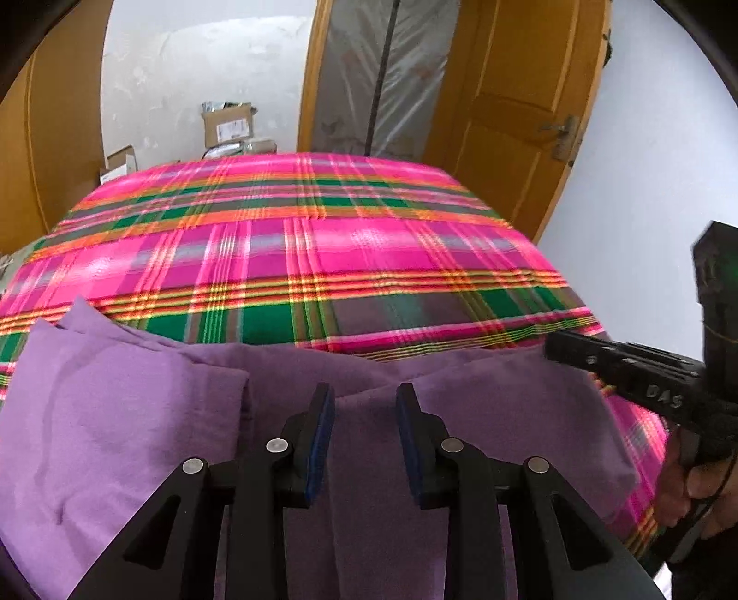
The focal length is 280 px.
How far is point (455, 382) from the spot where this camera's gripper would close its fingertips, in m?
0.051

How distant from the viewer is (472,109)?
107.6 centimetres

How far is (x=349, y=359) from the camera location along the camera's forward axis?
0.157m

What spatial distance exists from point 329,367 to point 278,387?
3.0cm

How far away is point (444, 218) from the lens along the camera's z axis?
0.358m

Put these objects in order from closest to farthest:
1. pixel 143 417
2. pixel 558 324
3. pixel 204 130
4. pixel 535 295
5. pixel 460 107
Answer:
pixel 143 417, pixel 558 324, pixel 535 295, pixel 204 130, pixel 460 107

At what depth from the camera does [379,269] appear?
0.808ft

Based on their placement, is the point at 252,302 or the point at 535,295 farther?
the point at 535,295

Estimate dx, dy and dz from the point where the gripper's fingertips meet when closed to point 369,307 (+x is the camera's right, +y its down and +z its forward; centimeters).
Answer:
(0.1, -4.2, 8.0)

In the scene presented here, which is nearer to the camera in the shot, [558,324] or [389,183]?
[558,324]

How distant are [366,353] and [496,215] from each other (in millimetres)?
371

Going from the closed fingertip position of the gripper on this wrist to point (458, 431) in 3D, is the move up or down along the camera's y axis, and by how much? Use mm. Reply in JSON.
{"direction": "down", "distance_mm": 23}

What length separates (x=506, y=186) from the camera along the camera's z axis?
39.10 inches

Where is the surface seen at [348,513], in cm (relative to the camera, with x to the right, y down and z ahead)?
(-0.8, 8.3, 10.0)

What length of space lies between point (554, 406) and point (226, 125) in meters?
1.243

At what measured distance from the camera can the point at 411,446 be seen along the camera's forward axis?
0.082 metres

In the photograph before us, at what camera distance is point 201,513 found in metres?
0.049

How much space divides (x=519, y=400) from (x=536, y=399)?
1.6cm

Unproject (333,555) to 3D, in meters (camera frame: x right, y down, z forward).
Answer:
(-0.015, 0.103, 0.091)

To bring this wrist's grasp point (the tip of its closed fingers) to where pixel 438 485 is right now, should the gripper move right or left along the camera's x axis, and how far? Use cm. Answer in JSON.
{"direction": "right", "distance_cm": 1.9}

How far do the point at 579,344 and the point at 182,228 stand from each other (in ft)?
1.220

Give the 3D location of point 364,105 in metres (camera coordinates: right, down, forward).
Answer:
(-0.020, -1.183, 1.267)

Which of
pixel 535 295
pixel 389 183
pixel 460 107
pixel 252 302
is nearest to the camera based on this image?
pixel 252 302

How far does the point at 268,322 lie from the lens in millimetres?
184

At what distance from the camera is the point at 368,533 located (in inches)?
3.74

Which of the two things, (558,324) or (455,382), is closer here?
(455,382)

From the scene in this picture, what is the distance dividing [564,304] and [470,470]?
287 millimetres
